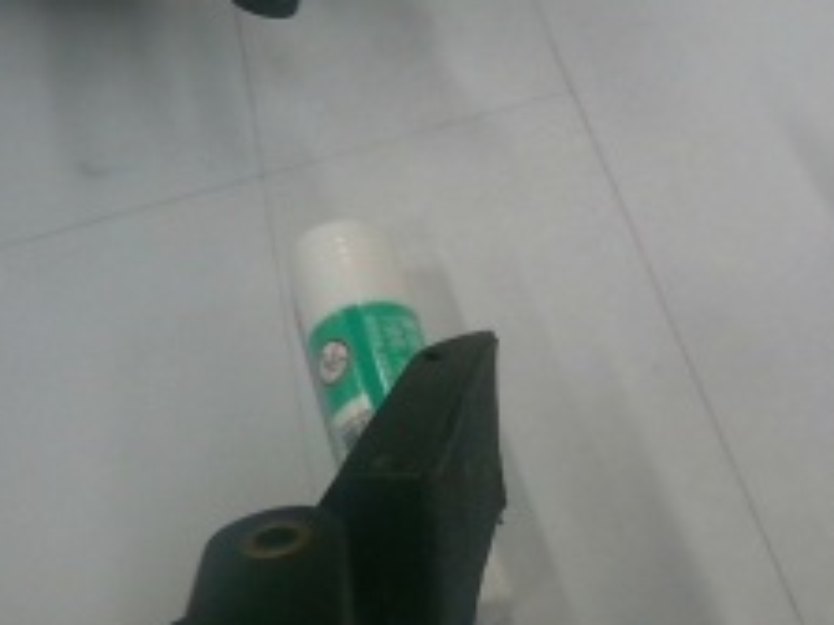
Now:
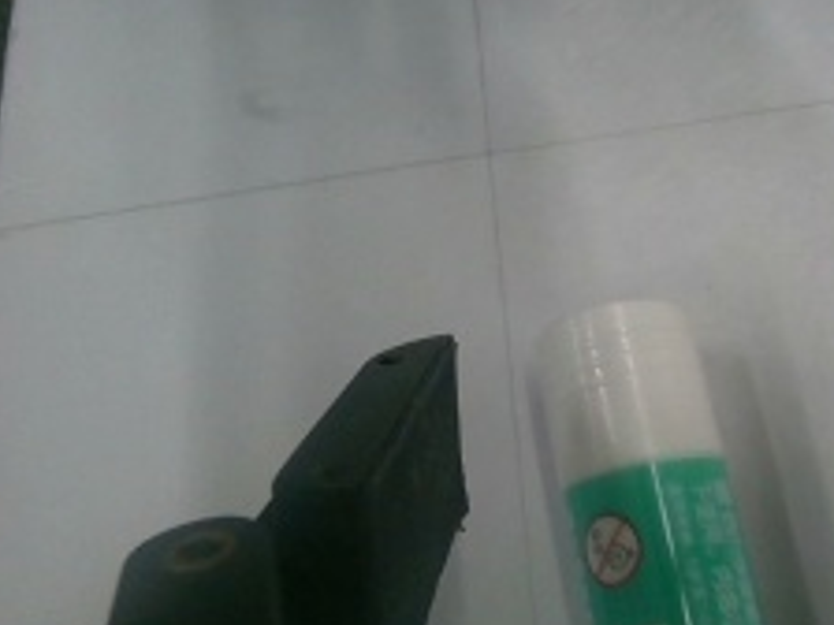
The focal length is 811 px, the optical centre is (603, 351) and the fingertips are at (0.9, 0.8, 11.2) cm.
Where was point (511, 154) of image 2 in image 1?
[278, 175]
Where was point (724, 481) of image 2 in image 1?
[410, 318]
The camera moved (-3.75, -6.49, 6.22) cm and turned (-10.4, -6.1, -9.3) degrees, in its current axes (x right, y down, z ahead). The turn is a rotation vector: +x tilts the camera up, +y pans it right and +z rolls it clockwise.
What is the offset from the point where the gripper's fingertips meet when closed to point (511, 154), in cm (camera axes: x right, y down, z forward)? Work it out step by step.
In image 1: (278, 175)
Lens distortion: small
Corrected for the turn = (278, 175) rotated by (10.4, 6.1, 9.3) degrees = (403, -24)
Disparity in y = -24 − 154 = -178 px
Pixels from centre = -24 − 351 = -375 px
Depth = (focal length × move down − pixels from centre × move ahead) ÷ disparity = (811 × (-6.49) − (-375) × 6.22) ÷ (-178) = (-5263.39 − (-2332.5)) ÷ (-178) = -2930.89 ÷ (-178) = 16.5 cm
Right of the camera = (x − centre x) × depth ÷ focal length = (511 − 603) × 16.5 ÷ 811 = -1.9 cm
Down from the camera = (y − centre y) × depth ÷ focal length = (154 − 351) × 16.5 ÷ 811 = -4.0 cm
Offset = (right, down, depth) − fingertips = (-1.9, -4.0, 16.5) − (0.9, 0.8, 11.2) = (-2.8, -4.8, 5.3) cm
Between the fingers? no
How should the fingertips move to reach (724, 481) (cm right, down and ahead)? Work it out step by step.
In image 1: (410, 318)
Lens distortion: small
Corrected for the turn = (410, 318) rotated by (10.4, 6.1, 9.3) degrees = (515, 146)
Disparity in y = 146 − 481 = -335 px
Pixels from centre = 146 − 351 = -205 px
Depth = (focal length × move down − pixels from centre × move ahead) ÷ disparity = (811 × (-6.49) − (-205) × 6.22) ÷ (-335) = (-5263.39 − (-1275.1)) ÷ (-335) = -3988.29 ÷ (-335) = 11.9 cm
Right of the camera = (x − centre x) × depth ÷ focal length = (724 − 603) × 11.9 ÷ 811 = 1.8 cm
Down from the camera = (y − centre y) × depth ÷ focal length = (481 − 351) × 11.9 ÷ 811 = 1.9 cm
Offset = (right, down, depth) − fingertips = (1.8, 1.9, 11.9) − (0.9, 0.8, 11.2) = (0.9, 1.1, 0.7) cm
Between the fingers? maybe
